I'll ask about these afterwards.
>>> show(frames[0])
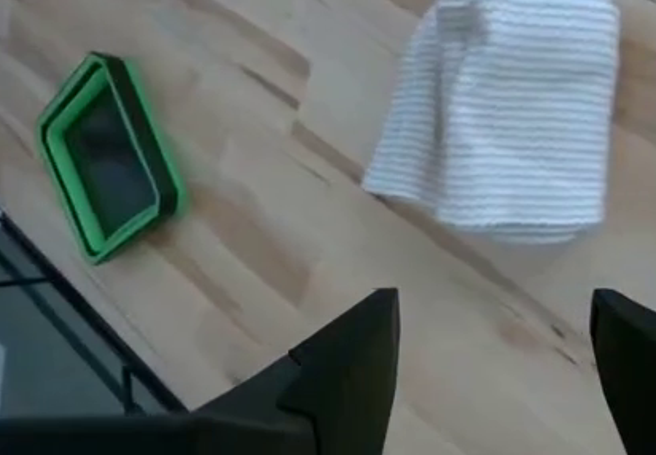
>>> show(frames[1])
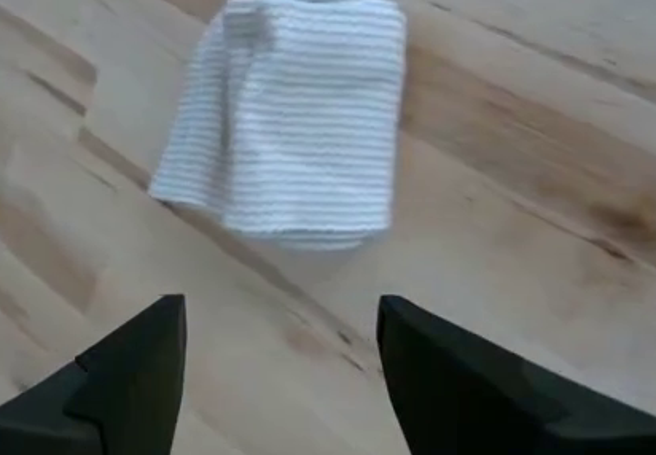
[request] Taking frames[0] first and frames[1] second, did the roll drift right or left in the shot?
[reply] Left.
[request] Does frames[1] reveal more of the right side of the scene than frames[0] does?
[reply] Yes.
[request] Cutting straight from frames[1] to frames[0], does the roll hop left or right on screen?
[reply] Right.
